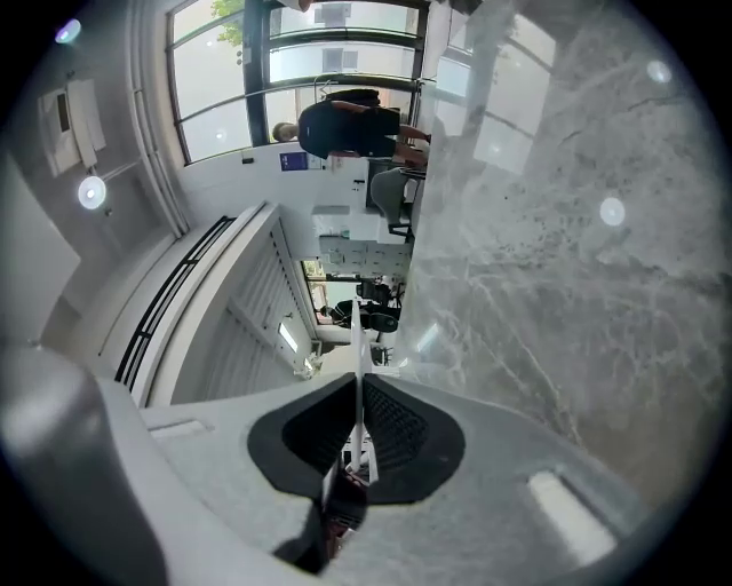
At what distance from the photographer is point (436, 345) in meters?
0.371

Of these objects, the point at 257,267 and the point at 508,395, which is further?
the point at 257,267

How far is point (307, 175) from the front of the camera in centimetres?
246.4

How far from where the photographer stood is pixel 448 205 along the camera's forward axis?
12.55 inches

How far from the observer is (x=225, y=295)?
166.2 centimetres

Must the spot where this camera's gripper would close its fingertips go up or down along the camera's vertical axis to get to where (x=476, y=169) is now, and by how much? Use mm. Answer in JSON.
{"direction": "up", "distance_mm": 251}

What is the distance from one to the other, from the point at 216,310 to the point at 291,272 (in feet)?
8.605

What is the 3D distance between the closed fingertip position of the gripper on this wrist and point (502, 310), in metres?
0.212

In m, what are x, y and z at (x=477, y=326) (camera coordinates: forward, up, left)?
(0.239, -0.057, -0.181)

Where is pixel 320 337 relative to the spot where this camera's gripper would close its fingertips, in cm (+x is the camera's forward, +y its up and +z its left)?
(551.3, -151.2, 138.2)

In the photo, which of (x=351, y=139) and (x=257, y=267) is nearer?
(x=351, y=139)

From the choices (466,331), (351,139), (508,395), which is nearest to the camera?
(508,395)

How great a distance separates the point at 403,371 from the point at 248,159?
3.513 m

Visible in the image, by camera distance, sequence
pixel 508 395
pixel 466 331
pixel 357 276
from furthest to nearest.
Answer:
pixel 357 276 > pixel 466 331 > pixel 508 395

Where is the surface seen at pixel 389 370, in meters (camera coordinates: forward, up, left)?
(0.646, -0.317, -0.108)

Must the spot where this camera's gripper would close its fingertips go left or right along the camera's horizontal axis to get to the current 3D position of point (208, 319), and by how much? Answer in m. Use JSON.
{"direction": "left", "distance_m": 1.525}

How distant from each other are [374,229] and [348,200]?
71.4 cm

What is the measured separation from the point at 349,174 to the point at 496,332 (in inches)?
118.37

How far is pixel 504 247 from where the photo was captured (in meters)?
0.186

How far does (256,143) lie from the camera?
82.41 inches

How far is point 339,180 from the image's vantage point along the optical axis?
2542 mm

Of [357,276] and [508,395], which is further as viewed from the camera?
[357,276]

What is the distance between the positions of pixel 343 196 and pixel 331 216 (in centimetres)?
44.5

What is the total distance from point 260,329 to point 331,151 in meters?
2.661

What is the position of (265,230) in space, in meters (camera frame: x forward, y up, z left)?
(2.488, 0.962, 1.543)

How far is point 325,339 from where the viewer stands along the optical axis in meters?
5.628

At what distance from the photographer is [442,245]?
0.359 metres
